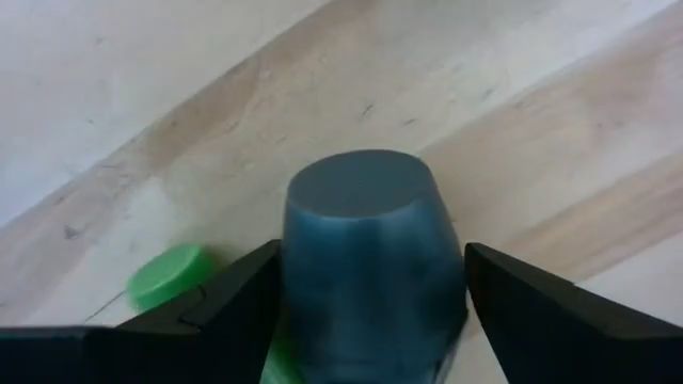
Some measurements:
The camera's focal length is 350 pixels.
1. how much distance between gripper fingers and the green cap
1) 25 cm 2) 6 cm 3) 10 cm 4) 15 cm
2
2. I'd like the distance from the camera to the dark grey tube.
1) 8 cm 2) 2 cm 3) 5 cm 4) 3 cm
1
